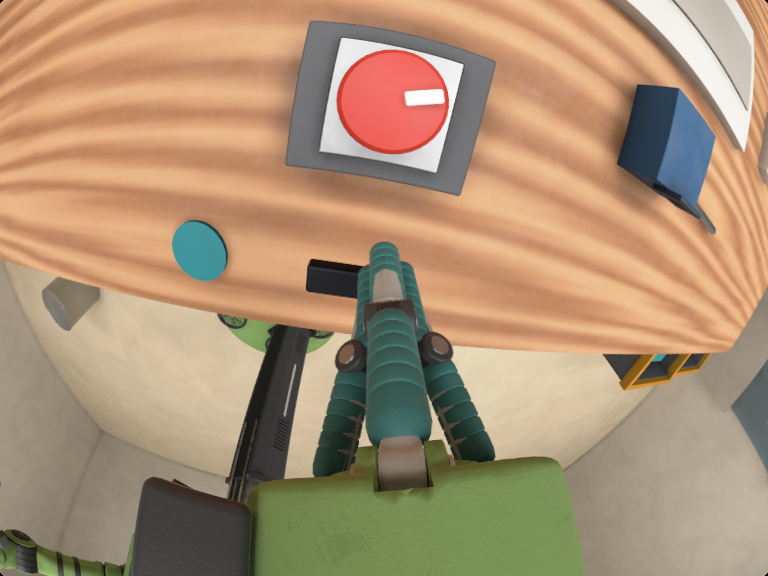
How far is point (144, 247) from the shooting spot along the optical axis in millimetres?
239

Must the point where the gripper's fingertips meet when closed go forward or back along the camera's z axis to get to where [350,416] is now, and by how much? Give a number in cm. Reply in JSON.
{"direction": "back", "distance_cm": 4.2}

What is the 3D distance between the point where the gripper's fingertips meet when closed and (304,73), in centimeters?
13.5

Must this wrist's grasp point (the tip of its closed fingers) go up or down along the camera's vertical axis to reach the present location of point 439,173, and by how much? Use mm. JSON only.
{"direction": "up", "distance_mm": 71}

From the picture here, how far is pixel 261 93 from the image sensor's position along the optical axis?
6.99 inches

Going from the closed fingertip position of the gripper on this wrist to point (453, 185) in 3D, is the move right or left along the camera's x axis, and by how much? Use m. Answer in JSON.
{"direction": "right", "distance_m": 0.045}

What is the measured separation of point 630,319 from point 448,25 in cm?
46.3

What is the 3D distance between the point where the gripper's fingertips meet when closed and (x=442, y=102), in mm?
94

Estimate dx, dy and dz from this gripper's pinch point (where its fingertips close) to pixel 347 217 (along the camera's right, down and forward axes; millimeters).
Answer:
(-33, -57, 109)

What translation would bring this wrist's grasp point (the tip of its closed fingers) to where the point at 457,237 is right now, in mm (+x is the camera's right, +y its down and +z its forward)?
(66, -42, 124)

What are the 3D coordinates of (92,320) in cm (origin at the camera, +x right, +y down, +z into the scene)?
(-214.3, 23.9, 132.9)

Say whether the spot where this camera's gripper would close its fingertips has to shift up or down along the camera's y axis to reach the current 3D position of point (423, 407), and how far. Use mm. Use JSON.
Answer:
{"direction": "down", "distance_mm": 28}

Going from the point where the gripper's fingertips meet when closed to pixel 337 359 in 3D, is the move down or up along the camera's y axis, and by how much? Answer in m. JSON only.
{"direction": "down", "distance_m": 0.031}

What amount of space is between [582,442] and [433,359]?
4.20m

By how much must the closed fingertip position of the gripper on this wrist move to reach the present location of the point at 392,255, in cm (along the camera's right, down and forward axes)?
(0.2, -1.0, -1.0)

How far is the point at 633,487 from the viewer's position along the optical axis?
79.24 inches

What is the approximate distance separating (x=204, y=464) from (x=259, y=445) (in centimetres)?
321.7

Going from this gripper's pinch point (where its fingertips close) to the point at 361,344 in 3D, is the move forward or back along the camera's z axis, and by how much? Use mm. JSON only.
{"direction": "back", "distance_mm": 29}

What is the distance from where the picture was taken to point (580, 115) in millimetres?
189

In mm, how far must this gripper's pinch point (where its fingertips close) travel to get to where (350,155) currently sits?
84
